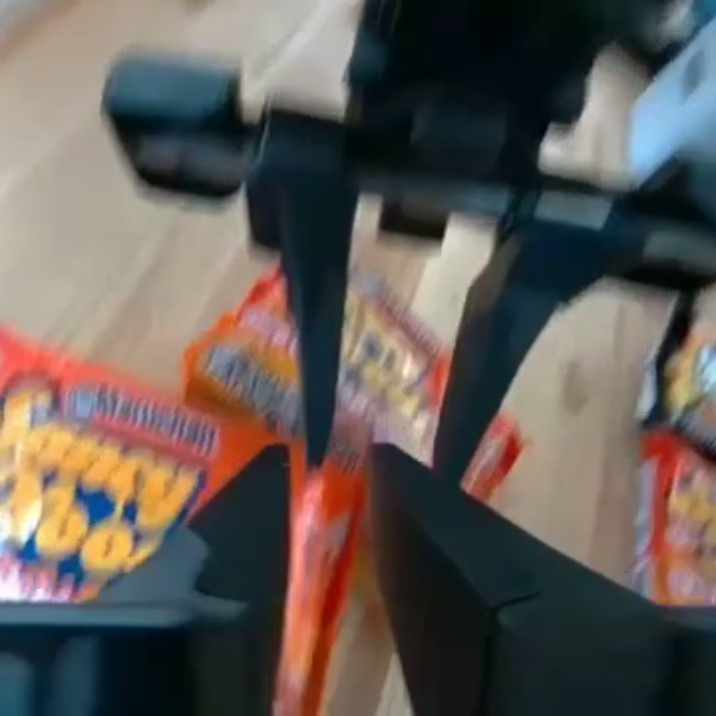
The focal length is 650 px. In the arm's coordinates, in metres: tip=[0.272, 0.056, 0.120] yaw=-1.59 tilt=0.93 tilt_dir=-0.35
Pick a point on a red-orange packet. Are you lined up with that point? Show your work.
Red-orange packet: pixel (323, 585)
Spot straight below the gripper: (150, 598)
Offset right in the picture ~ 0.040 m
Offset up in the picture ~ 0.000 m
Picture right, in the arm's axes = (cos(yaw), sin(yaw)) = (cos(-1.59), sin(-1.59)) = (-0.019, -1.000)
Picture up, in the arm's axes = (-sin(yaw), cos(yaw)) = (1.000, -0.019)
Move = offset right * picture right + offset up * picture up = 0.040 * (-0.019, -1.000) + 0.000 * (1.000, -0.019) = (-0.001, -0.040) m
Goal = tip + move = (0.272, 0.056) + (-0.001, -0.040) = (0.271, 0.016) m
Length of the move = sqrt((-0.001)**2 + (-0.040)**2) = 0.040 m
Lined up (within 0.02 m)? 0.040 >= 0.02, so no
